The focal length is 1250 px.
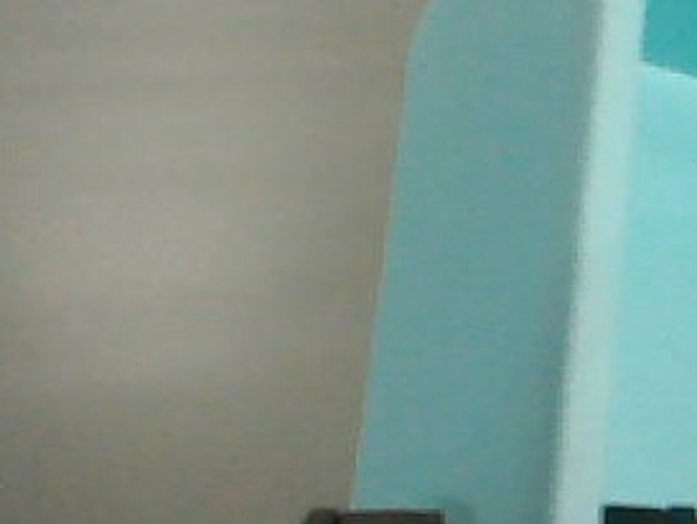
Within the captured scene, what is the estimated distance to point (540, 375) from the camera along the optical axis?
0.10 m

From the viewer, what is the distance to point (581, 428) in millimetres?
101

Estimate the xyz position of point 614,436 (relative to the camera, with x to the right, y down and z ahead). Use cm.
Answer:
(4.1, 2.7, 19.1)

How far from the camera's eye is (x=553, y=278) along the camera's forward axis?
100 millimetres

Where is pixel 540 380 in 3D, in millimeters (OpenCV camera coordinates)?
(16, 10, 102)

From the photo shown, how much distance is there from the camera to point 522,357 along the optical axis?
3.93 inches

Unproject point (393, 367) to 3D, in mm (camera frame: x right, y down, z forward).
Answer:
(6, 14, 164)

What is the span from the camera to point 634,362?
186mm

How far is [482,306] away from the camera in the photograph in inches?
4.64

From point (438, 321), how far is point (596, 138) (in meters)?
0.05

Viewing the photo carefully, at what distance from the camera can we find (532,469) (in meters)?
0.10

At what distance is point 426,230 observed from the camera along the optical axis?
155 mm

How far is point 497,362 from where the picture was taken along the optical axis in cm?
10.8
